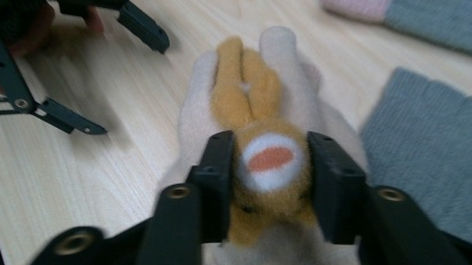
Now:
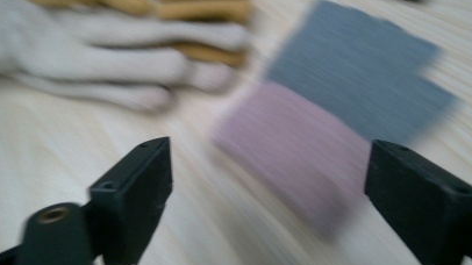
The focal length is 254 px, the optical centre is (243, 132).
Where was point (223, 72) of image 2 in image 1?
hidden
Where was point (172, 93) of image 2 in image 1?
hidden
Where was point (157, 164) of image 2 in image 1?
on the gripper
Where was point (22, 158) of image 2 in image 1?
hidden
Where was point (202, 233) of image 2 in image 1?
out of view
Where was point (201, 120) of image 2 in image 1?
hidden
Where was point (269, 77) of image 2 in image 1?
hidden
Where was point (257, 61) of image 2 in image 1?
hidden
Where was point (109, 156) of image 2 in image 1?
hidden
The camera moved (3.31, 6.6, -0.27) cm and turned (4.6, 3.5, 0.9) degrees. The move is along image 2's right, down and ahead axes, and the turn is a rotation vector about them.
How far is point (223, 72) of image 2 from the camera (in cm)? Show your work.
In image 1: hidden, so can't triangulate
Depth ~ 17.3 cm
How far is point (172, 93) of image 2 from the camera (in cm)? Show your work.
In image 1: hidden, so can't triangulate
Depth ~ 17.0 cm
